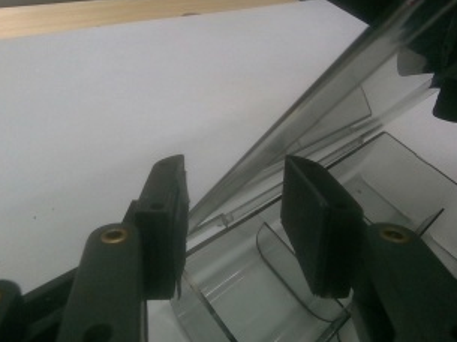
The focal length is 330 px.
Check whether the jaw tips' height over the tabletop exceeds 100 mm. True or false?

false

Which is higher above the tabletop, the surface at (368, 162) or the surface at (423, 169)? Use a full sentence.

Of the surface at (368, 162) and the surface at (423, 169), the surface at (423, 169) is higher.

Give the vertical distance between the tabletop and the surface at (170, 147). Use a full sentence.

Relative to the tabletop, the height of the surface at (170, 147) is 0 mm.

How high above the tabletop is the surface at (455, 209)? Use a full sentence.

Measured up from the tabletop, the surface at (455, 209) is at 31 mm.

